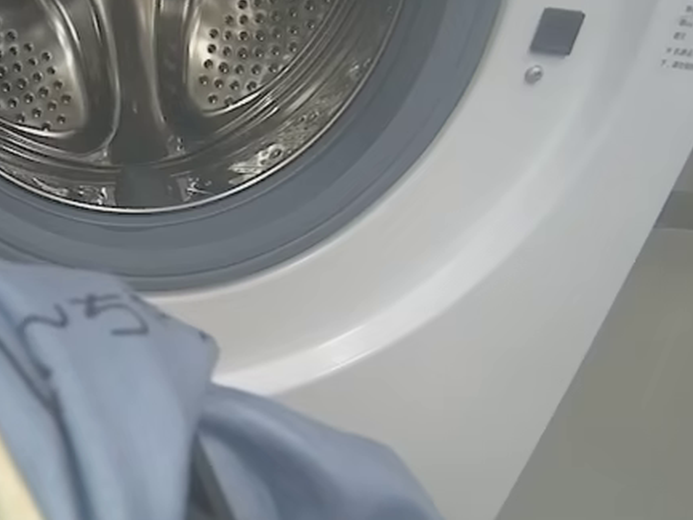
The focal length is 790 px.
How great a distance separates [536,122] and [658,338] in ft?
2.560

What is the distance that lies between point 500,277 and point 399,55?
0.140m

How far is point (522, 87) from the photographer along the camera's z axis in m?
0.440

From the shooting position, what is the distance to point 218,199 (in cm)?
44.0

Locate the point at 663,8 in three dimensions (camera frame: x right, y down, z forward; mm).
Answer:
(145, -119, 421)

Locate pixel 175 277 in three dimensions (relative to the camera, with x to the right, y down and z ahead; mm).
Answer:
(-94, 11, 434)

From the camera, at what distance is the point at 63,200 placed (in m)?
0.417

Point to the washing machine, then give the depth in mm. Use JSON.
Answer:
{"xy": [608, 176], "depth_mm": 465}

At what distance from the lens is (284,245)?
0.448 metres

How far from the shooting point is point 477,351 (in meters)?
0.509

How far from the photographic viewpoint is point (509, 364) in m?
0.524

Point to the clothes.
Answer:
(63, 384)

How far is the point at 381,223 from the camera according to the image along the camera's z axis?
460 mm

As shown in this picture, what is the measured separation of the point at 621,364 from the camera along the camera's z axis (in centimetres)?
108.0

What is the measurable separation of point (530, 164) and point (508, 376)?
140 millimetres

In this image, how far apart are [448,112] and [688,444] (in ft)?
2.198
